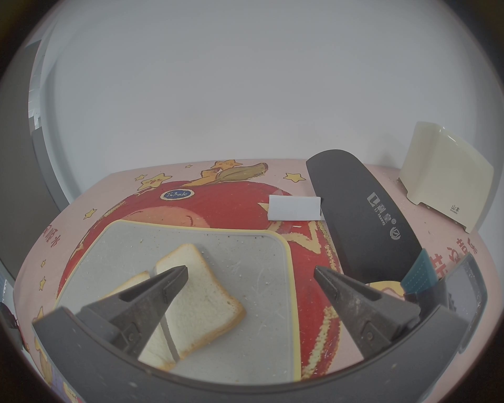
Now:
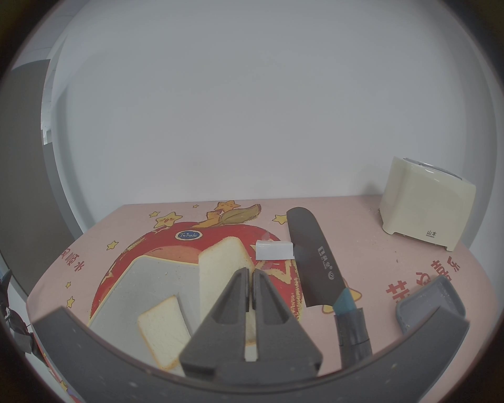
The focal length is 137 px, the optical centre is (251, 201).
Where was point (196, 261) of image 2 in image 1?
[183, 224]
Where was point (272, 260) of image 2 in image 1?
[291, 221]
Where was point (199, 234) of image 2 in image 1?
[190, 193]
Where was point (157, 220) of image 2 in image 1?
[142, 183]
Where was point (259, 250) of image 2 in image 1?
[273, 207]
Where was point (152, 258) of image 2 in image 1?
[128, 223]
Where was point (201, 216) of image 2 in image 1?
[194, 175]
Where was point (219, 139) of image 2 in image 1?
[219, 86]
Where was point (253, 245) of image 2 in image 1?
[263, 203]
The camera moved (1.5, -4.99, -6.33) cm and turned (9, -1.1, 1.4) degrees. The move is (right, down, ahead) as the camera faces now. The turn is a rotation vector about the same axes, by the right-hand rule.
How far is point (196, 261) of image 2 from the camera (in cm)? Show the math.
Match in image 1: (183, 224)
Lens distortion: too large to triangulate
Depth by eye ≈ 21.7 cm
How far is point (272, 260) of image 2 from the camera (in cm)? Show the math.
Match in image 1: (291, 221)
Lens distortion: small
With the camera's turn undone = (291, 221) rotated by (-9, 1.1, -1.4) degrees = (296, 243)
Parallax in x = 296 − 272 = 24 px
Pixels from centre = 296 − 251 = 45 px
Depth = (focal length × move right − pixels from centre × move ahead) / parallax = (137 × 1.5 − 45 × (-6.33)) / 24 = (205.5 − (-284.85)) / 24 = 490.35 / 24 = 20.4 cm
